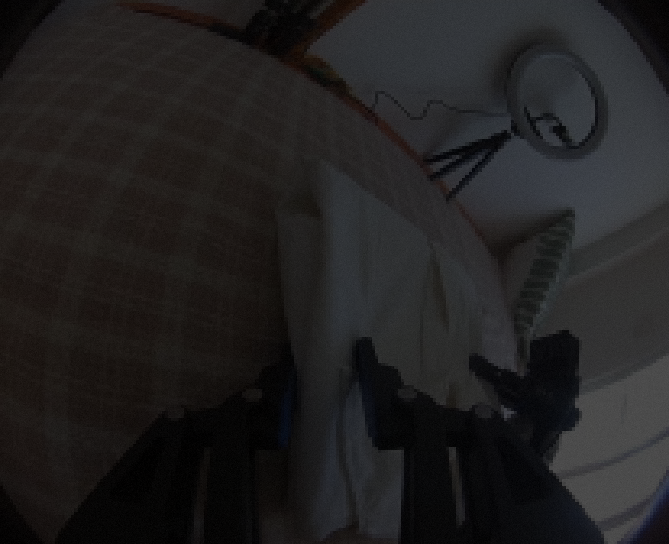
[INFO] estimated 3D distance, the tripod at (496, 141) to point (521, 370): 0.66 metres.
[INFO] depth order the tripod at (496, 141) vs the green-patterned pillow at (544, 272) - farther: The green-patterned pillow.
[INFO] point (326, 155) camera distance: 0.21 metres.
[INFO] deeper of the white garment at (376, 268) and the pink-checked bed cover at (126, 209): The white garment.
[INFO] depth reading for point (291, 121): 0.20 metres.
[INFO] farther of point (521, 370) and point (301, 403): Point (521, 370).
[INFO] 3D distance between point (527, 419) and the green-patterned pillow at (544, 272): 0.75 metres.
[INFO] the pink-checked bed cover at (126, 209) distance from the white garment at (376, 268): 0.14 metres.
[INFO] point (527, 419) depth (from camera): 0.20 metres.
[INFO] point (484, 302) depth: 0.43 metres.
